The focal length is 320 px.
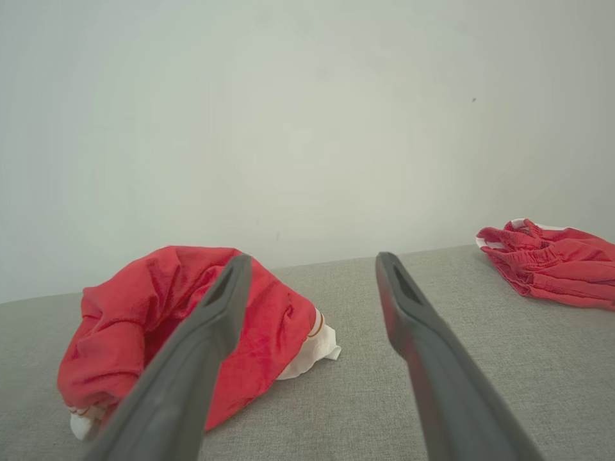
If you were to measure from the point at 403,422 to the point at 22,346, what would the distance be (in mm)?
455

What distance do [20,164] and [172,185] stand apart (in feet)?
1.059

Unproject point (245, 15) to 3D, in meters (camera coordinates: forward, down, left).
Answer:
(0.544, -0.356, 0.103)

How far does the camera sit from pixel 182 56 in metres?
0.570

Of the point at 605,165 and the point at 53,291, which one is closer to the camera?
the point at 605,165

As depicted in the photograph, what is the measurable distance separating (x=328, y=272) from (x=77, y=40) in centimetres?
60.5

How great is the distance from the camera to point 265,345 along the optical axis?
0.241 meters

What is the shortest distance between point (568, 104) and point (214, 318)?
69.2 centimetres

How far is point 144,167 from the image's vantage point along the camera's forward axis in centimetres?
63.2

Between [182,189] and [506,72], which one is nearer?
[506,72]

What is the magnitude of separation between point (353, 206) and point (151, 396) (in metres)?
0.573

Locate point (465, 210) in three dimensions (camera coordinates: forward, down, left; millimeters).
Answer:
(593, -40, -306)

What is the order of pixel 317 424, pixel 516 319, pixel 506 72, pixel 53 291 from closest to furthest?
pixel 317 424, pixel 516 319, pixel 506 72, pixel 53 291

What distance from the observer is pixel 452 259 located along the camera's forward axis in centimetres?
42.3

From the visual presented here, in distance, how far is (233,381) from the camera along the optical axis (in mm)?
228

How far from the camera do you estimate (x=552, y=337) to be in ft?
0.833

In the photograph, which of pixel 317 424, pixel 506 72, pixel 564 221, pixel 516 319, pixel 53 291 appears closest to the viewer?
pixel 317 424

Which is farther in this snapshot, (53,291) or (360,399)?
(53,291)

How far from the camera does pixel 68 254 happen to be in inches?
27.81

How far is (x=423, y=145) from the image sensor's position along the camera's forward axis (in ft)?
1.868

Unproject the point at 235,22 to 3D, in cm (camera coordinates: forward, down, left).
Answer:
(54.8, -34.7, 12.0)

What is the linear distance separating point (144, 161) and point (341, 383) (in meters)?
0.573

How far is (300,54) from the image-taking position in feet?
1.805
